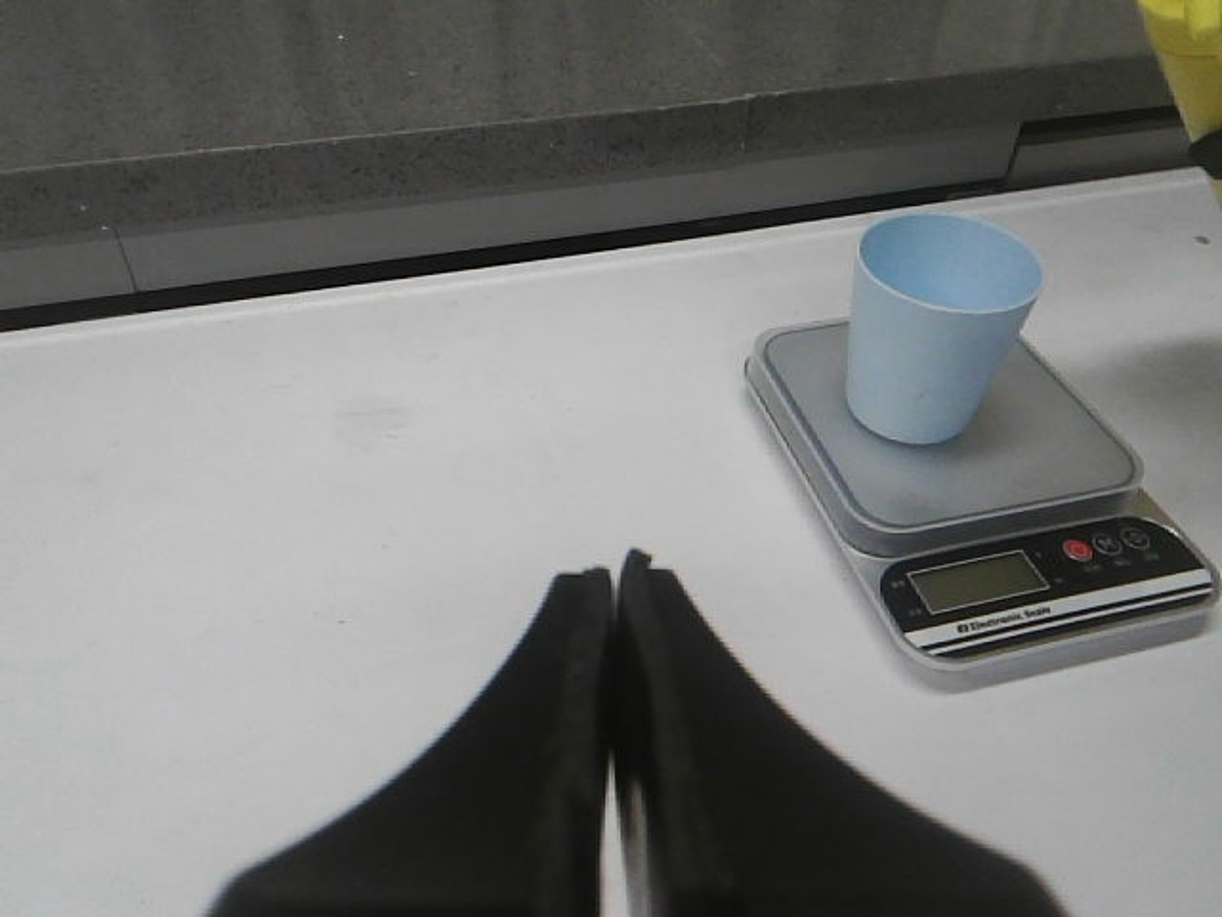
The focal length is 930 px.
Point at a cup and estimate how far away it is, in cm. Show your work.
Pixel: (948, 285)
Edge pixels: (924, 443), (957, 216)
Apparent span = √((957 - 924)² + (443 - 216)²) = 229 px
Actual span ≈ 10.1 cm
Distance = focal length · actual span / apparent span = 930 · 10.1 / 229 = 41.0 cm
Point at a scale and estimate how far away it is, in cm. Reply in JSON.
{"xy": [1007, 545], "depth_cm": 40.6}
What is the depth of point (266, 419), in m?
0.49
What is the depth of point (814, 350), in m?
0.48
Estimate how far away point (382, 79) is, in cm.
58.1
